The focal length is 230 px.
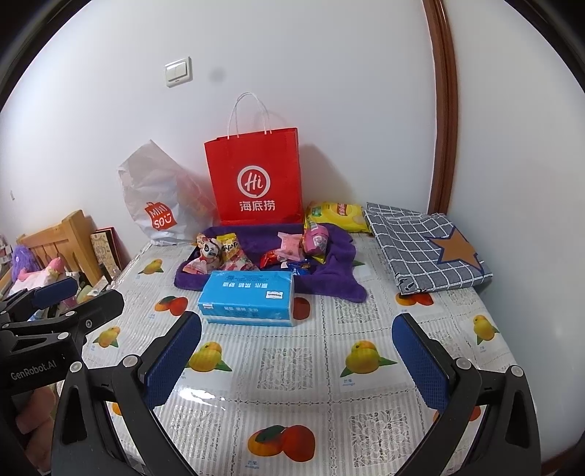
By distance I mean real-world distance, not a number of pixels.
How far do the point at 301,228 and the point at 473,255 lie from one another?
0.45 meters

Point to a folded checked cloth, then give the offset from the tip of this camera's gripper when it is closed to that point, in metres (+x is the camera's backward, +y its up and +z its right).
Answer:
(424, 245), offset (-0.370, 0.046, 0.317)

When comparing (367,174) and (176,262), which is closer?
(176,262)

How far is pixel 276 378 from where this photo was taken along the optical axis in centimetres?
27.8

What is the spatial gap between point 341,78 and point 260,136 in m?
0.30

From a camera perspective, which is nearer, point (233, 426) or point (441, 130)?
point (233, 426)

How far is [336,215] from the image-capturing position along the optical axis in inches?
23.69

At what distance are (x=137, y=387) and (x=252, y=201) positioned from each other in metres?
0.54

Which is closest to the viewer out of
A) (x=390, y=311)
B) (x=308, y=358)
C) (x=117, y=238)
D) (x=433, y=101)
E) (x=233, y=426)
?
(x=233, y=426)

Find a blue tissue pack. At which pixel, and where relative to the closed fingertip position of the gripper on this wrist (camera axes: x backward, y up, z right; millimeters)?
[249,302], offset (-206, -45, -75)

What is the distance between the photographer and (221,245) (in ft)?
1.49

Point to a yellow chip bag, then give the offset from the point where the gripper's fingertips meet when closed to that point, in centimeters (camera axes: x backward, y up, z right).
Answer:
(338, 214), offset (-47.3, 13.1, 11.2)

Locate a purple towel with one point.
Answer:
(336, 282)

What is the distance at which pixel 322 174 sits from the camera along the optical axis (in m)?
0.64

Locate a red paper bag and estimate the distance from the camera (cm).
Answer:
(256, 179), 52.6 cm

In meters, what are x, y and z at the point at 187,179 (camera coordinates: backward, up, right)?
(-0.546, 0.192, -0.301)

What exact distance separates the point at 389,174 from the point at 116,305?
70.9cm

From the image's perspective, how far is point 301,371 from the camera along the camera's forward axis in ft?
0.95

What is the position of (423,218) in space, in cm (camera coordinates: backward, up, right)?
(-59.9, 9.2, 37.9)

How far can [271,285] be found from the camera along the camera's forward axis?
0.36 meters

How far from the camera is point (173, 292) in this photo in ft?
1.44

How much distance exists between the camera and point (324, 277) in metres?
0.41
